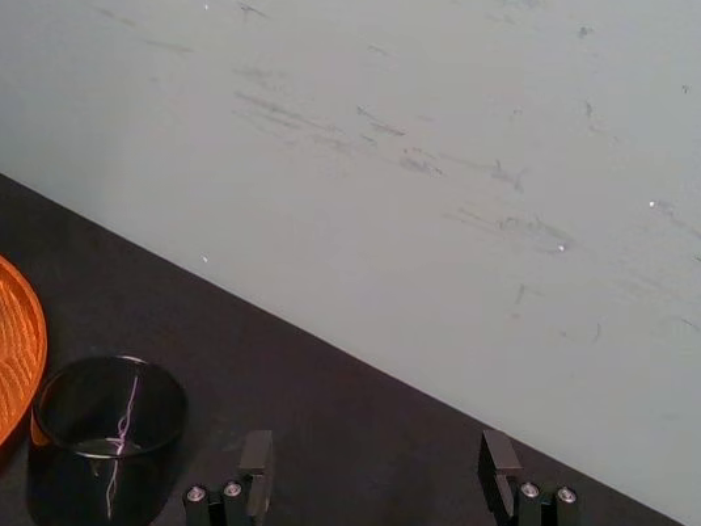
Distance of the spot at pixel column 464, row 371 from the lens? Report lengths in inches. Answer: Roughly 16.5 in from the viewpoint.
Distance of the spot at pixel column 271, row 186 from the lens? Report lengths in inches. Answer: Roughly 16.7 in from the viewpoint.
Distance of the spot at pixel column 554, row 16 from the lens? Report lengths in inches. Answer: Roughly 12.9 in from the viewpoint.
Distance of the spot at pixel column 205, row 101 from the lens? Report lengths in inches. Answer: Roughly 16.7 in from the viewpoint.
